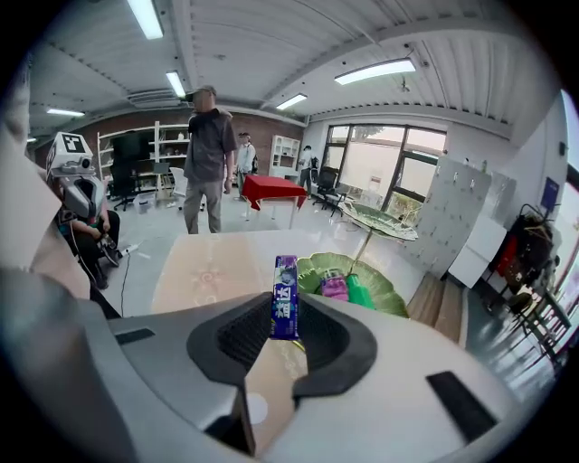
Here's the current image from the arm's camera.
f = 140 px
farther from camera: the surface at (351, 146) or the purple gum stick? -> The surface at (351, 146).
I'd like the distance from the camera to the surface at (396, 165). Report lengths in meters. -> 2.49 meters.
